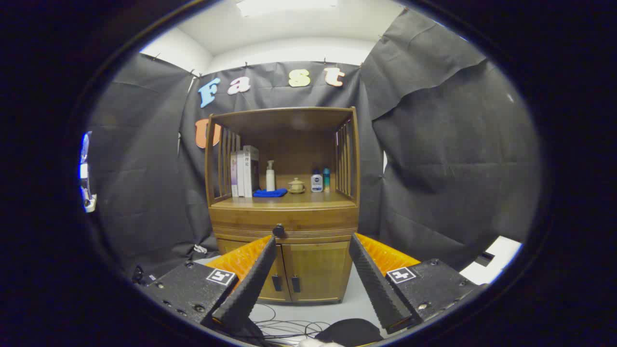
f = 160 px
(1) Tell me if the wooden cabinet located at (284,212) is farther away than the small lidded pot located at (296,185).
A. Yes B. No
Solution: B.
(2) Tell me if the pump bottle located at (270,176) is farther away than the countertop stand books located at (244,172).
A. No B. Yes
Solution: B.
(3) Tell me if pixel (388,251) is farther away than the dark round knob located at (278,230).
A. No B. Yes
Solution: A.
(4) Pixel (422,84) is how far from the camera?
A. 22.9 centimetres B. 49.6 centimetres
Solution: B.
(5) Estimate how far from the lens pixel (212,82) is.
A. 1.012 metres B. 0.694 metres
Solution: A.
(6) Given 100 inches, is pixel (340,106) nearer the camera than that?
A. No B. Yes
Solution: B.
